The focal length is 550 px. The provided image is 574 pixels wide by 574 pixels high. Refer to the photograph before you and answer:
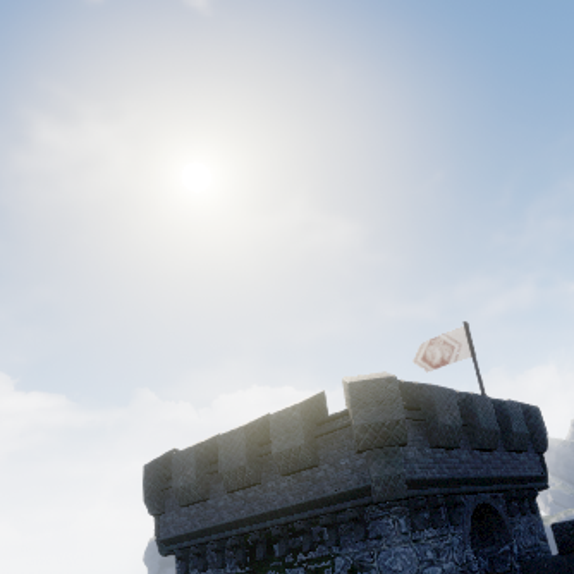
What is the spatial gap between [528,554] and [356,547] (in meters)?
7.78

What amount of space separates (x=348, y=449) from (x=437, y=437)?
2.71m

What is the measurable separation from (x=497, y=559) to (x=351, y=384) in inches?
355

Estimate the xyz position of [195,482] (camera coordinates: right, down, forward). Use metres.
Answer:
(-2.90, 6.59, 18.40)

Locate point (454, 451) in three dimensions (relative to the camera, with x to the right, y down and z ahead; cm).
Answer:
(525, 517, 1621)

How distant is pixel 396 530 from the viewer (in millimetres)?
13743

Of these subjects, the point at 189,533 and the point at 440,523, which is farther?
the point at 189,533

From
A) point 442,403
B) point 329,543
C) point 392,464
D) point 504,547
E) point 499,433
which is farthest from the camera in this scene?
point 499,433

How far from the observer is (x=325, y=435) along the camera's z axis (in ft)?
50.6

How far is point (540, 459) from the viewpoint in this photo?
2042 cm

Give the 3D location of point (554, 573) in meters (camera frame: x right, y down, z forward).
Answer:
(8.53, 9.18, 16.05)

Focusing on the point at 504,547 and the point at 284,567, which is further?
the point at 504,547

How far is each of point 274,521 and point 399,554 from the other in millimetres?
4196

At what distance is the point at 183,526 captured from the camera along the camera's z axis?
19097 mm

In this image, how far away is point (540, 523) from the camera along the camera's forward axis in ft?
63.5

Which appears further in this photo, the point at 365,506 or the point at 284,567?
the point at 284,567

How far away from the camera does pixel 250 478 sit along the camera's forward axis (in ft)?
55.0

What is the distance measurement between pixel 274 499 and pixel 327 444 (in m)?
2.62

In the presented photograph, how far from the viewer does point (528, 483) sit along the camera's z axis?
755 inches

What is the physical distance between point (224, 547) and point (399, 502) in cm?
691

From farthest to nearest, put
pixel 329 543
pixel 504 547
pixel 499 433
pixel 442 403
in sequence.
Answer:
pixel 499 433, pixel 504 547, pixel 442 403, pixel 329 543

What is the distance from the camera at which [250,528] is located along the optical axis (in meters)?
16.8

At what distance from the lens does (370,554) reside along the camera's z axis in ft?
45.7
